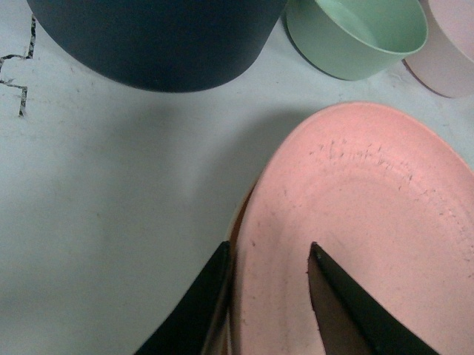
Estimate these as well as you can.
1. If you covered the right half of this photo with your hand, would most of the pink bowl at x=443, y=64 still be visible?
No
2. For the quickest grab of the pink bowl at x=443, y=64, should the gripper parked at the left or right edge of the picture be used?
Right
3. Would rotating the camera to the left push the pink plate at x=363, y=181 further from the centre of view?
Yes
